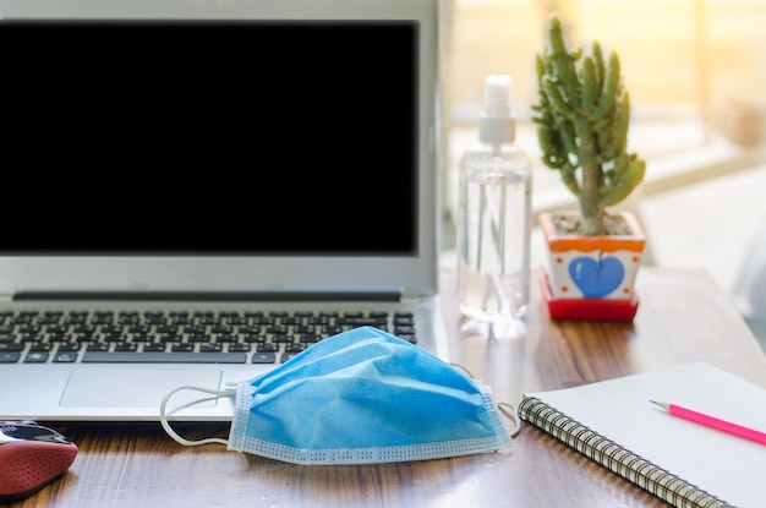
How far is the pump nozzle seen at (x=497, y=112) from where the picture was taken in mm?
1071 mm

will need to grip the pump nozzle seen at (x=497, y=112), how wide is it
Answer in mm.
21 mm

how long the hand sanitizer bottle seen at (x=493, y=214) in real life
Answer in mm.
174 mm

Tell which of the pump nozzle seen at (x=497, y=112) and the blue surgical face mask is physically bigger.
The blue surgical face mask

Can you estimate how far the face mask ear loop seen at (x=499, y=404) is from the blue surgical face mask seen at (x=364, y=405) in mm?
97 mm

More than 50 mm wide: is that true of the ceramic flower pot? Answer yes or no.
Yes

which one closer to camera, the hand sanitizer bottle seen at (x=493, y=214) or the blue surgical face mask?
The blue surgical face mask

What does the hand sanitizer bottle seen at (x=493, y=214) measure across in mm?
51 mm

